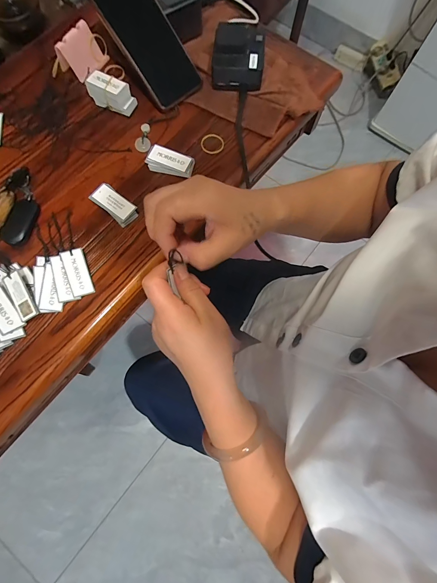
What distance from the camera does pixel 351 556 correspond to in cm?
16.5

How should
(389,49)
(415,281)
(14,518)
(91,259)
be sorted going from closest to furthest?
(415,281) → (91,259) → (14,518) → (389,49)

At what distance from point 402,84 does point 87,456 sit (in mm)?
1780

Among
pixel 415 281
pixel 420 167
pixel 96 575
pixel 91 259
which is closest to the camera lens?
pixel 415 281

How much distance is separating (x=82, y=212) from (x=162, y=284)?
22.0 cm

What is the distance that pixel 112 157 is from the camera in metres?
0.404

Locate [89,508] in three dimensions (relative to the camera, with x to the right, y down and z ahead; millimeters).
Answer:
(-440, 740, 927)

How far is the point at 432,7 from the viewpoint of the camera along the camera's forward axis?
109.7 centimetres

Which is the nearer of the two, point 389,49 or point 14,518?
point 14,518

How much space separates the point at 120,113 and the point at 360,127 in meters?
1.301

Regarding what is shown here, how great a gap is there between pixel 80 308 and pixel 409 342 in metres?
0.329

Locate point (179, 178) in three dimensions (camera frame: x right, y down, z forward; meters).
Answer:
(-0.055, -0.156, 0.397)

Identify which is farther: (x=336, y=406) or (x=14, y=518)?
(x=14, y=518)

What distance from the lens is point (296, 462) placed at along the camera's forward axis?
205mm

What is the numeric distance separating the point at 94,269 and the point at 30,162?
196mm

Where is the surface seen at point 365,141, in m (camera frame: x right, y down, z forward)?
(0.667, -0.682, 1.323)

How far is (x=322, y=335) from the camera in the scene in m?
0.221

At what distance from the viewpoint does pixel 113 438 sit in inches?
39.43

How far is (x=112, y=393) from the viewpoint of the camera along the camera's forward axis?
1.066m

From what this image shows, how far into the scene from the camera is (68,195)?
0.382 meters

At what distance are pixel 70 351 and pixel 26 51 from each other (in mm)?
502

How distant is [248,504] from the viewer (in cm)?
26.5
